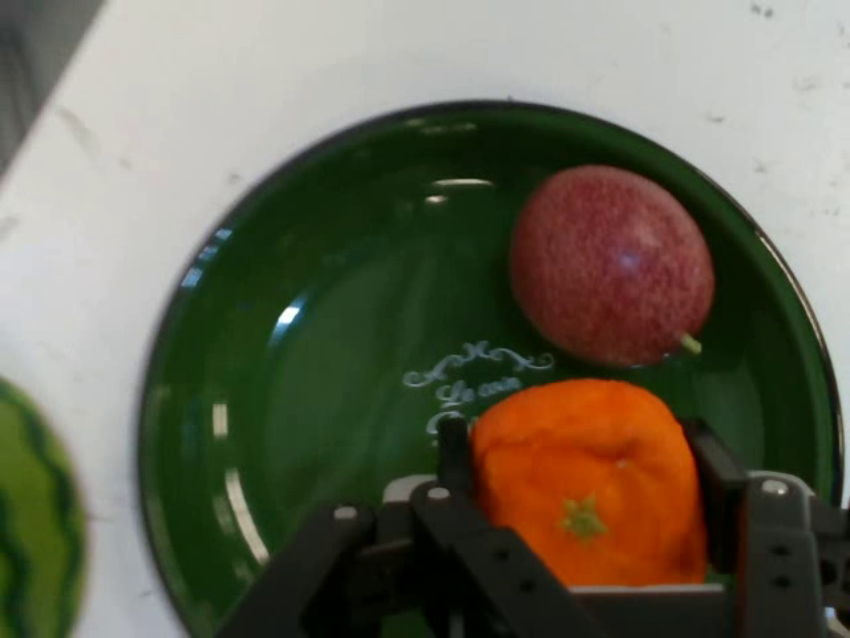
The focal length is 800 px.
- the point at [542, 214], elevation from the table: 2 inches
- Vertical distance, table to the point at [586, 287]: 2 inches
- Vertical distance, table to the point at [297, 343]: 0 inches
